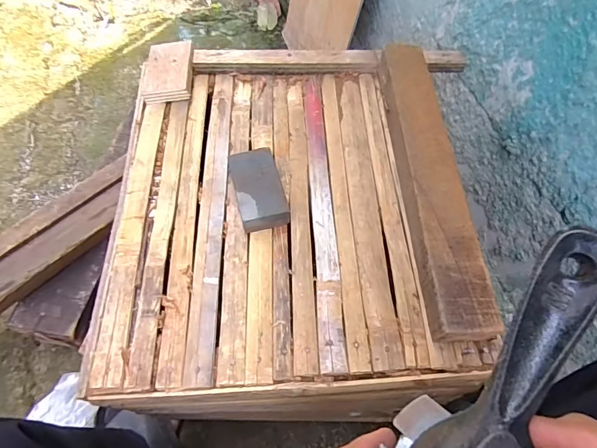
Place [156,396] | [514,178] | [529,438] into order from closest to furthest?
1. [529,438]
2. [156,396]
3. [514,178]

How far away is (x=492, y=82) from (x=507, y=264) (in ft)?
0.930

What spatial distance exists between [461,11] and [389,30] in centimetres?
24.7

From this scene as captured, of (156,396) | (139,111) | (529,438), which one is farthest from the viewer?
(139,111)

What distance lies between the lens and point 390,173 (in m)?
0.465

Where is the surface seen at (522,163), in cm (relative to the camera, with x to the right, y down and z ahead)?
(31.3, -8.5, 56.1)

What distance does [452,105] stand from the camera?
0.683m

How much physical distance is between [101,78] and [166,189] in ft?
2.724

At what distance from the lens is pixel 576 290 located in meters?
0.141

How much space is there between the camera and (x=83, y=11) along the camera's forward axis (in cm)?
124.6

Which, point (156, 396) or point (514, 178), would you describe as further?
point (514, 178)

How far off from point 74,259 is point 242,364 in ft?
1.560

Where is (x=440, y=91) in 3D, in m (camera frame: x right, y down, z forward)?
(0.249, -0.232, 0.702)

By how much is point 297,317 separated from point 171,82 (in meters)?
0.322

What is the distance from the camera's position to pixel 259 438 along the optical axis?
674 millimetres

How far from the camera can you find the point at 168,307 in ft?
1.238

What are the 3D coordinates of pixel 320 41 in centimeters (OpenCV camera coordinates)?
(5.5, -45.7, 100.8)

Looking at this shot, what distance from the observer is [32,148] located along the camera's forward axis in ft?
3.157

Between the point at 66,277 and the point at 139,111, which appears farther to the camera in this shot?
the point at 66,277

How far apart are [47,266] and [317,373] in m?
0.532

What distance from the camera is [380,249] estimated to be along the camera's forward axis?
16.43 inches

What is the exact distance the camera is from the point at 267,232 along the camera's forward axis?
0.421 m
